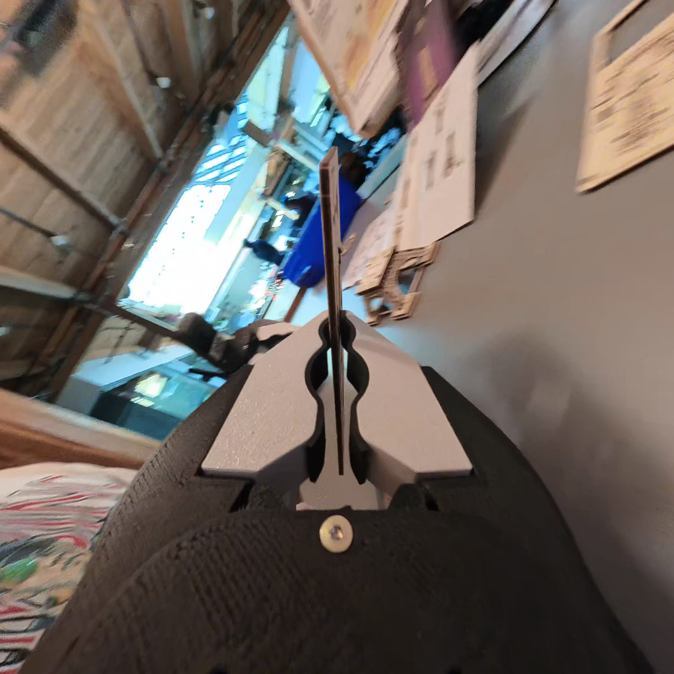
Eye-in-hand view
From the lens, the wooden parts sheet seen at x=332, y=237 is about 10 cm away.
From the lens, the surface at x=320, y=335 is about 11 cm away.
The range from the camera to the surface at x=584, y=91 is 20 cm.
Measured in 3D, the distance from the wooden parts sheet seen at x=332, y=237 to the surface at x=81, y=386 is 605 cm.
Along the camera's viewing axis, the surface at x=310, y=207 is 488 cm out.
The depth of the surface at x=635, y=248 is 12 cm.
